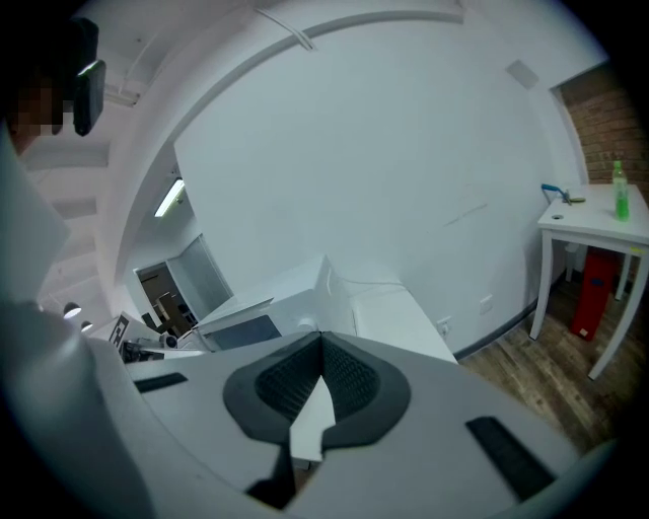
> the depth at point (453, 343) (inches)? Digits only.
27.4
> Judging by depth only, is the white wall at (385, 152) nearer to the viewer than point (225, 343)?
No.
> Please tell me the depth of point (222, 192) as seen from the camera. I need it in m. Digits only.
0.693
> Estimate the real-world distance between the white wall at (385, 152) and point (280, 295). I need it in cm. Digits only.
66.5
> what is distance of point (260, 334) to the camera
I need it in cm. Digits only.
62.6
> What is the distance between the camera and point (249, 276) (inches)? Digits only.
31.0
